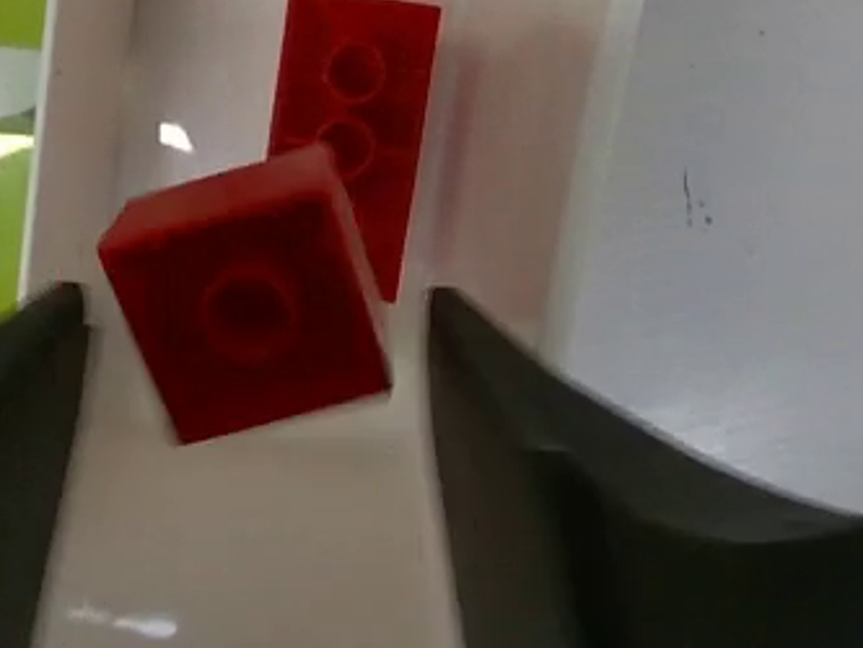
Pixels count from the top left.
From the camera's view, the hand is located, with respect to the tray located at (x=620, y=32), on the left.
Carrying the tray located at (x=620, y=32) to the tilted red brick located at (x=244, y=291) means a horizontal move to the left in the frame.
The tilted red brick located at (x=244, y=291) is the target; the vertical direction the tray located at (x=620, y=32) needs to travel in the image is down.
